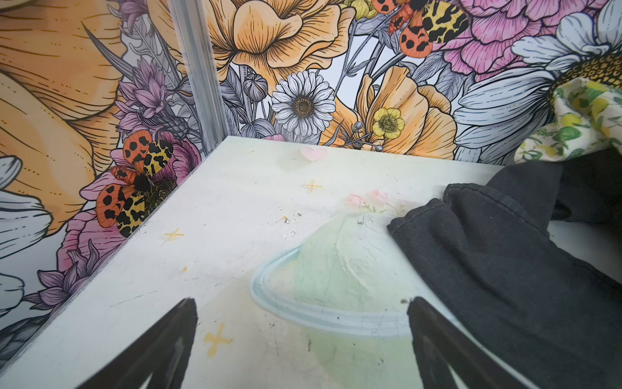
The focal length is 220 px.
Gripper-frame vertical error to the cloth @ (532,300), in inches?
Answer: 3.2 inches down
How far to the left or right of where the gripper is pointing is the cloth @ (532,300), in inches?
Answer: 7.9 inches to the right
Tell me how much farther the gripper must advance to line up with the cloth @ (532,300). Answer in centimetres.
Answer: 6.5 centimetres
